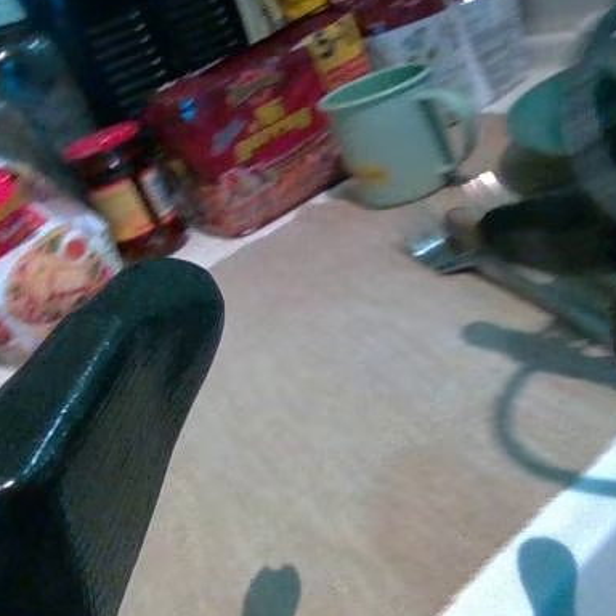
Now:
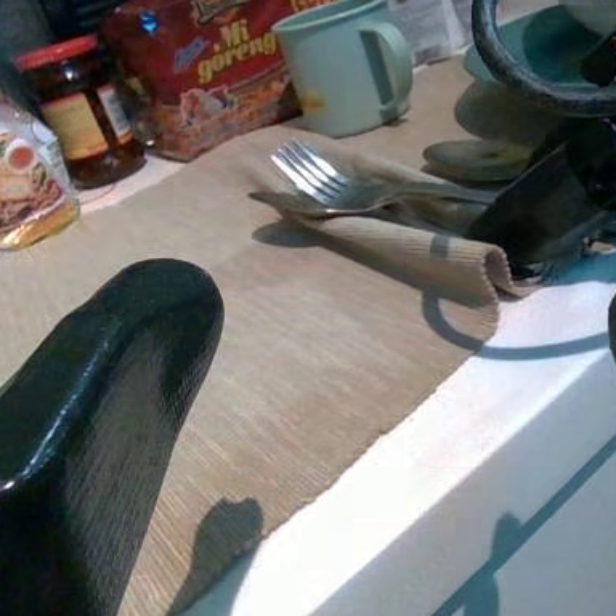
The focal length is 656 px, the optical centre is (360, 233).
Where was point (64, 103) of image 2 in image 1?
[111, 189]
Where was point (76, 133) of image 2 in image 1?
[123, 217]
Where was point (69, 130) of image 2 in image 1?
[117, 214]
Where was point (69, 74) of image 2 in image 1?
[115, 162]
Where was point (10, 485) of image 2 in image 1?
on the gripper
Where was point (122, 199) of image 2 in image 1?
hidden
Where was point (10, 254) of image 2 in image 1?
hidden
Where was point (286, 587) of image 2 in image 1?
out of view
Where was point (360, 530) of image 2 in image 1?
out of view
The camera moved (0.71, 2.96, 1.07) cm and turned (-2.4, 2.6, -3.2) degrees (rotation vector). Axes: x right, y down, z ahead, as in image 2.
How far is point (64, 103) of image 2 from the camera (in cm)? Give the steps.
Same point in image 1: (111, 189)
Lens distortion: small
Without the rotation = (111, 189) rotated by (2.4, -2.6, 3.2) degrees = (79, 145)
Shift in y = 145 - 103 = 42 px
Pixels from centre = 145 - 233 = -88 px
Depth = (focal length * move down - pixels from centre * move ahead) / shift = (656 * 2.96 - (-88) * 1.07) / 42 = (1941.76 - (-94.16)) / 42 = 2035.92 / 42 = 48.5 cm
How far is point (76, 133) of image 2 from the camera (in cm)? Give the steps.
Same point in image 1: (123, 217)
Lens distortion: small
Without the rotation = (123, 217) rotated by (2.4, -2.6, 3.2) degrees = (90, 175)
Shift in y = 175 - 133 = 42 px
Pixels from centre = 175 - 233 = -58 px
Depth = (focal length * move down - pixels from centre * move ahead) / shift = (656 * 2.96 - (-58) * 1.07) / 42 = (1941.76 - (-62.06)) / 42 = 2003.82 / 42 = 47.7 cm
